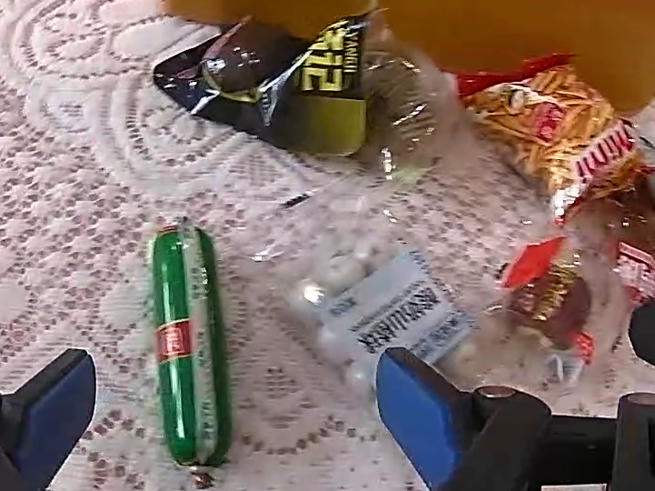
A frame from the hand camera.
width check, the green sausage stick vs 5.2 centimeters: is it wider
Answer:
No
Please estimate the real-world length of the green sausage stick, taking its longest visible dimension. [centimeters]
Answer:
9.0
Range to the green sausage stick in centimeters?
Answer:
21.2
